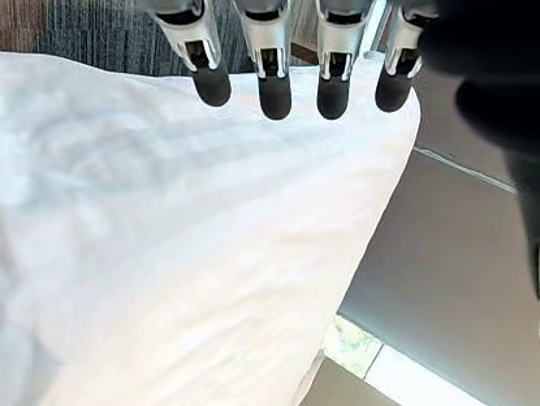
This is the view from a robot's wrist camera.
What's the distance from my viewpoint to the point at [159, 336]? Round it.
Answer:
About 35 cm from the camera.
